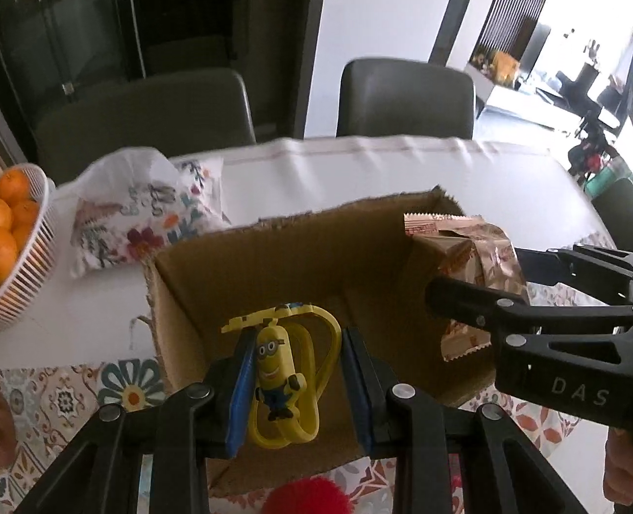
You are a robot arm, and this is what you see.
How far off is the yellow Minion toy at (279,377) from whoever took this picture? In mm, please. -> 96 mm from the camera.
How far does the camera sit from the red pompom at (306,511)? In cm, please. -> 17.0 cm, roughly.
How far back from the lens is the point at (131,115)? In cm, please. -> Estimated at 35.1 cm.
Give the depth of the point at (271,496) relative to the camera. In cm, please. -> I'd estimate 19.2 cm.
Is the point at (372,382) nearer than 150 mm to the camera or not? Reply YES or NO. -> YES
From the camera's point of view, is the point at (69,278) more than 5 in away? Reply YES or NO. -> YES
